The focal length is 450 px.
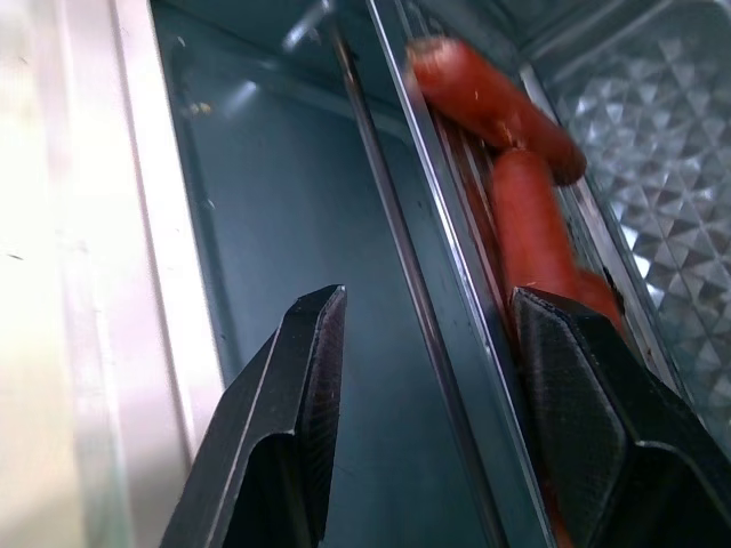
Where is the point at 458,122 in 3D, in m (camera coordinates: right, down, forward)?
(0.028, -0.043, 0.128)

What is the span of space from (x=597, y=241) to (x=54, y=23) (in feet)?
0.69

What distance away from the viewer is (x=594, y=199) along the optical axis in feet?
0.67

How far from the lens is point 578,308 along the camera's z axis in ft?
0.27

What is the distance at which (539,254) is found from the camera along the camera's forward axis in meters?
0.11

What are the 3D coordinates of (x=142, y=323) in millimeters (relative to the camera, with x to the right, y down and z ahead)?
(-50, 11, 102)

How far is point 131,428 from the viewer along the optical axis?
9.2 centimetres

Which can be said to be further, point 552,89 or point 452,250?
point 552,89

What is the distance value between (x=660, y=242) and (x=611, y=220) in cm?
2.2

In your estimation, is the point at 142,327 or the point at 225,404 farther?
the point at 142,327

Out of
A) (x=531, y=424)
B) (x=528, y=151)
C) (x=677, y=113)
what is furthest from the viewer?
(x=677, y=113)

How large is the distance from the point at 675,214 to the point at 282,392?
191mm

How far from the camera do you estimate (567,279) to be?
0.10 meters

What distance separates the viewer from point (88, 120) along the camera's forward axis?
118 millimetres

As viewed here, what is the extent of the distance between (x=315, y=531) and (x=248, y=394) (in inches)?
0.92

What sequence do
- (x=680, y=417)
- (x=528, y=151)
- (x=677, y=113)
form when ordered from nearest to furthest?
(x=680, y=417) → (x=528, y=151) → (x=677, y=113)

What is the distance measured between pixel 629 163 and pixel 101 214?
0.20 metres

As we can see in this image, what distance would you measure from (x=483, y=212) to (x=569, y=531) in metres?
0.07

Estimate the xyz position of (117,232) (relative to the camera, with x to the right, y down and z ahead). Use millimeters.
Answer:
(-59, -10, 108)

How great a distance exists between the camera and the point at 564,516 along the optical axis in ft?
0.24

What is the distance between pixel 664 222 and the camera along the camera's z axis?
18.8 centimetres

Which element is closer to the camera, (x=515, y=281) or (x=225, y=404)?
(x=225, y=404)

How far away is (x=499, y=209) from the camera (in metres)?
0.12
